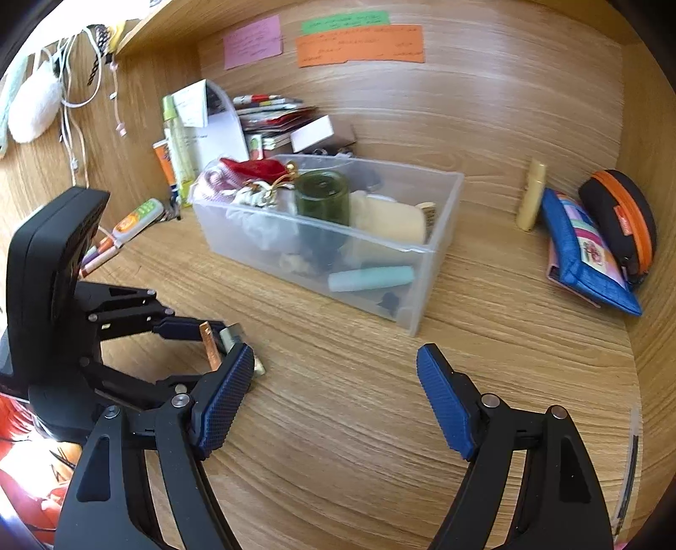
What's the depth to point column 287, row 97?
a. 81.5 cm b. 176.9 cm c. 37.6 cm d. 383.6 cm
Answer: c
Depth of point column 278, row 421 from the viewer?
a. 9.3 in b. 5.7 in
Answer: b
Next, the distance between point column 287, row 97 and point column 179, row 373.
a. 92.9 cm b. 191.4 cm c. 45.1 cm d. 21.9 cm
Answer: c
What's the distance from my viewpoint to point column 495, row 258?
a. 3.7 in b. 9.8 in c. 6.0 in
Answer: b
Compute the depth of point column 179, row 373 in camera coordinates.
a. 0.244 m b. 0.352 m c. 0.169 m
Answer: c
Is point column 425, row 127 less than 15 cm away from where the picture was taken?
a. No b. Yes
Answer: a
